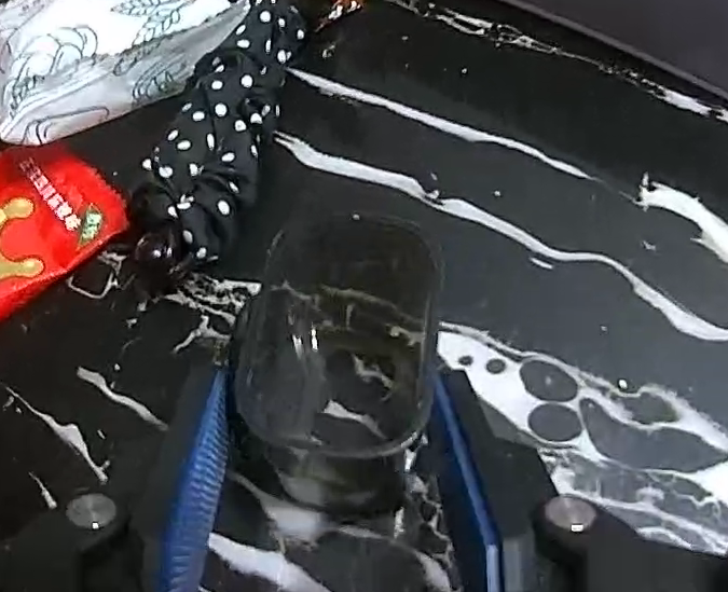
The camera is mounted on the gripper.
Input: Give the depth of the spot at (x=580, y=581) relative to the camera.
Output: 70 millimeters or so.
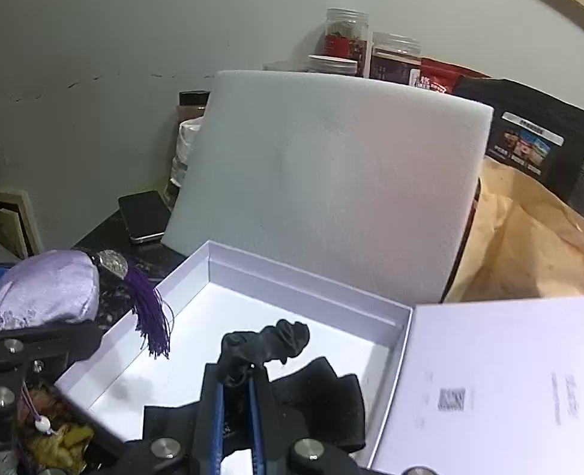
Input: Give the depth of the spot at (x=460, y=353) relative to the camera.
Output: 256 millimeters or so.
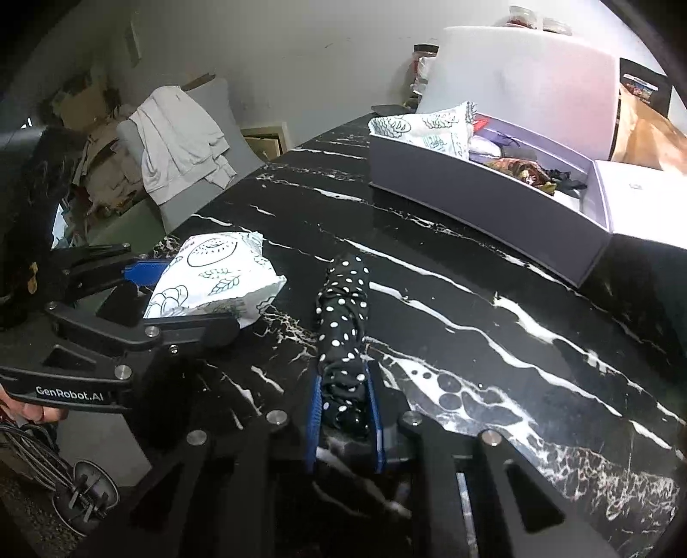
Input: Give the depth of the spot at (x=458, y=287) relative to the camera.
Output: 167 millimeters or so.
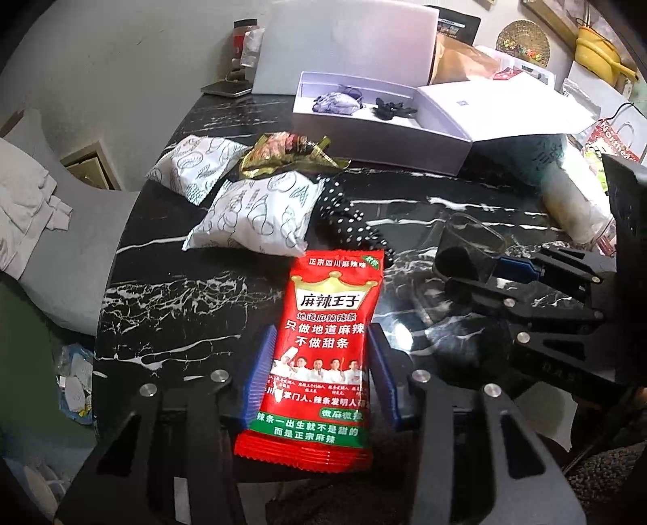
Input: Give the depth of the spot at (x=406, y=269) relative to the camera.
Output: 200 millimeters or so.
